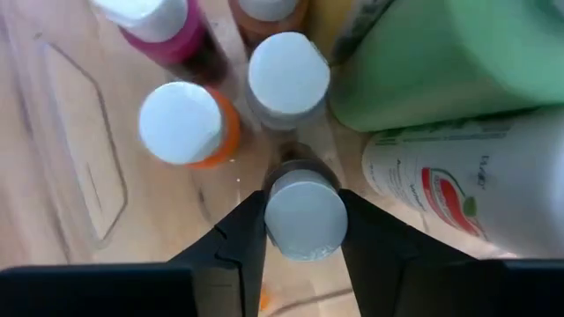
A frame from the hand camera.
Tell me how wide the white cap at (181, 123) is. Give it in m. 0.026m.
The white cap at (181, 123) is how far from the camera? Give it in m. 0.092m.
